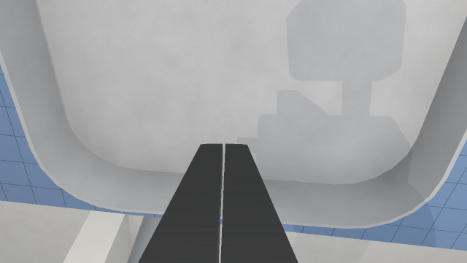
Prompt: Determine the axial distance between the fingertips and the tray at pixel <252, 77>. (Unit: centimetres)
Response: 15.7

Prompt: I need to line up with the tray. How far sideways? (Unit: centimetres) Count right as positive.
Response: 1.6

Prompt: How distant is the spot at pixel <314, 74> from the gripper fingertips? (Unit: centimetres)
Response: 17.4

